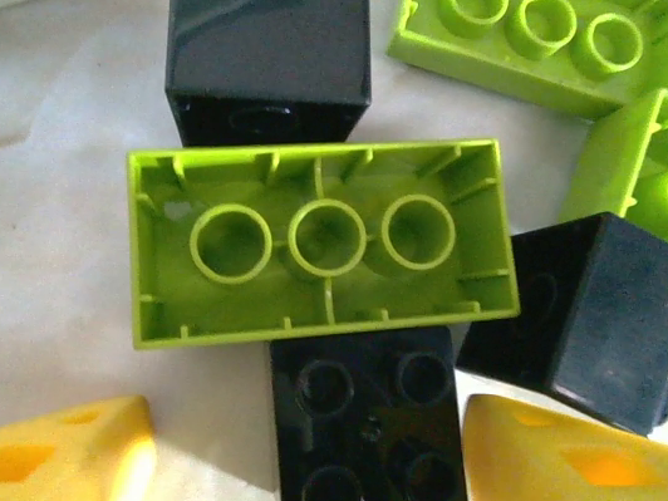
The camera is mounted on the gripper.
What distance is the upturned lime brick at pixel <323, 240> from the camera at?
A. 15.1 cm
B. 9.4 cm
B. 9.4 cm
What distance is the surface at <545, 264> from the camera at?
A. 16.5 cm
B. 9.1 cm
B. 9.1 cm
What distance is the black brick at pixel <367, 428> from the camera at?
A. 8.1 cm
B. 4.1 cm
A. 8.1 cm
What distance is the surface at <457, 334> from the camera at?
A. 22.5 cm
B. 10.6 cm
B. 10.6 cm
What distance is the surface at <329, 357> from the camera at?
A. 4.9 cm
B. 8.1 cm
B. 8.1 cm
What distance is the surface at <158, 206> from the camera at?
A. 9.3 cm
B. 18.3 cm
A. 9.3 cm
